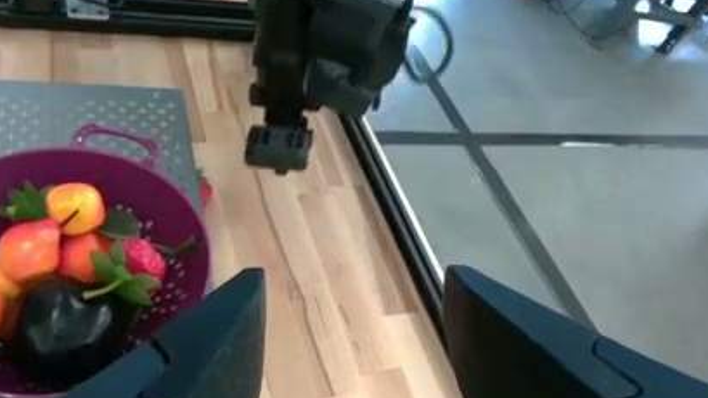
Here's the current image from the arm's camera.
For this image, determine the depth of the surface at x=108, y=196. 0.33 metres
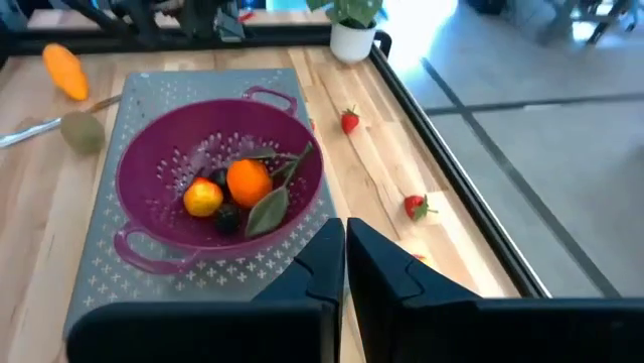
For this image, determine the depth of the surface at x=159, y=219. 0.26 metres
